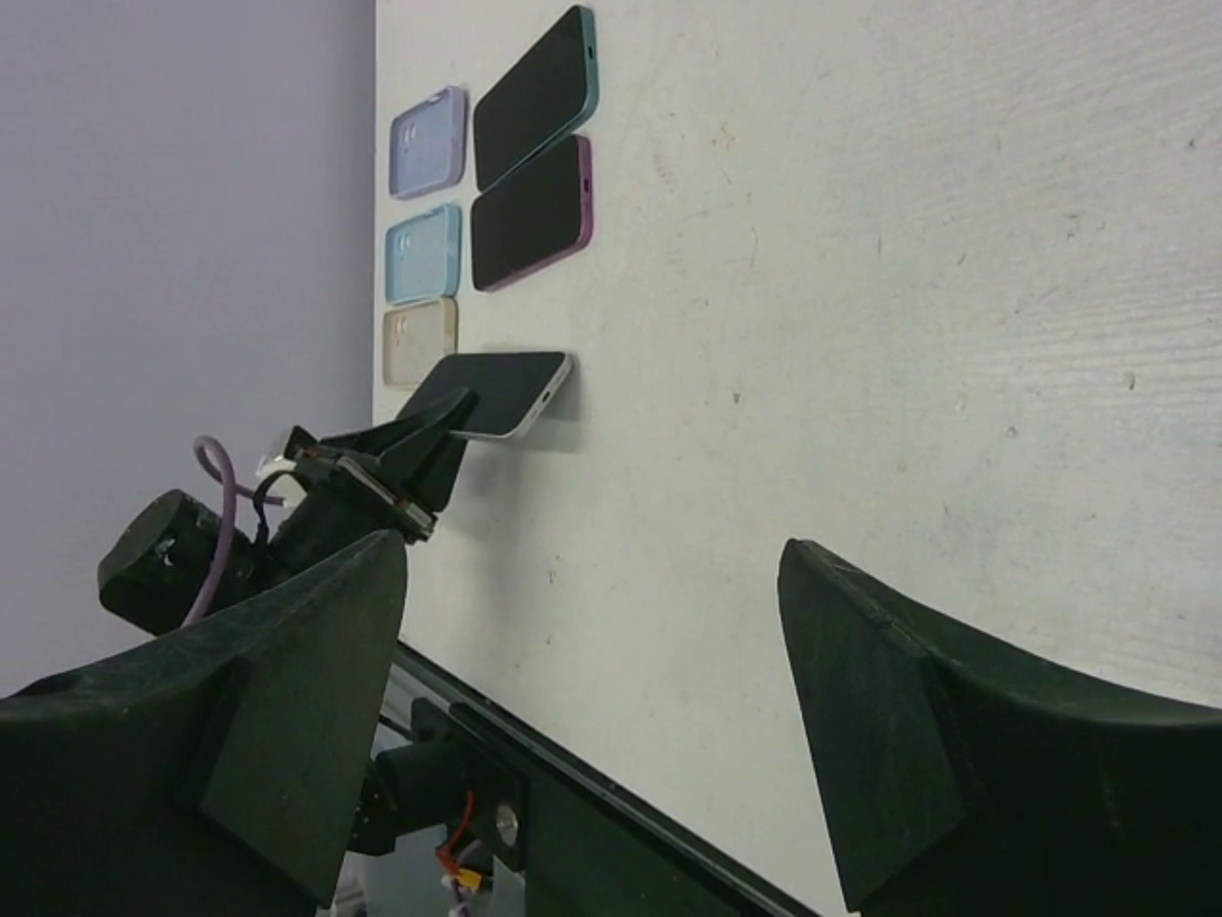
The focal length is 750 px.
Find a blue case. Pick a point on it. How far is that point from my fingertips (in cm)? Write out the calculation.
Where the fingertips would meet: pixel (592, 550), depth ≈ 14.9 cm
Blue case: pixel (422, 243), depth ≈ 66.3 cm
Forward = object depth - fingertip depth = 66.3 - 14.9 = 51.4 cm
Right of the fingertips ≈ -16.0 cm
Down from the fingertips ≈ -20.6 cm
Straight-line distance = √(forward² + right² + down²) = √(51.4² + (-16.0)² + (-20.6)²) = 57.6 cm
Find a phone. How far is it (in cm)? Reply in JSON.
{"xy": [545, 96], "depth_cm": 47.7}
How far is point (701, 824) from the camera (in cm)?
37.6
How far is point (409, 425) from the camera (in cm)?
50.2
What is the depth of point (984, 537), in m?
0.257
